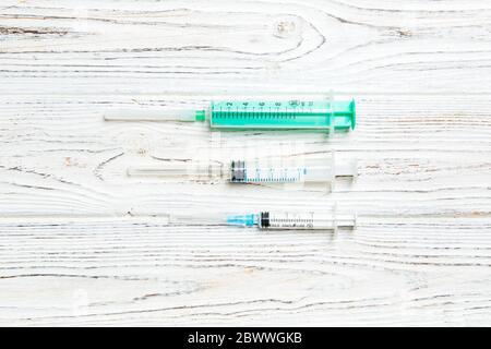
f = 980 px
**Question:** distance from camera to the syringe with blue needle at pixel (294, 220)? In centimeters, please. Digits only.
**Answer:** 64.5

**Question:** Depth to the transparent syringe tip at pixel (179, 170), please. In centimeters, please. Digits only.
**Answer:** 64.7

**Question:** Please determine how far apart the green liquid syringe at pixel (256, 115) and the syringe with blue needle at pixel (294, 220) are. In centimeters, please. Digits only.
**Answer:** 7.4

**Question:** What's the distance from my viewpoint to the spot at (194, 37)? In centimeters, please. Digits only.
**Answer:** 65.5

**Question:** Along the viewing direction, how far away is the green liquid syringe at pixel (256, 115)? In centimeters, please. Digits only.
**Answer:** 64.5

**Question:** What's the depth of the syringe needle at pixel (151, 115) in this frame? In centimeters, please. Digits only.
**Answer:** 64.8

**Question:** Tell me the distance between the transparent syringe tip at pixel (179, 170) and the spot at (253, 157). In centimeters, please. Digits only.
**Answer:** 5.0

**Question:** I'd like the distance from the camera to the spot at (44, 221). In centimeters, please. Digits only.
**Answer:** 64.7

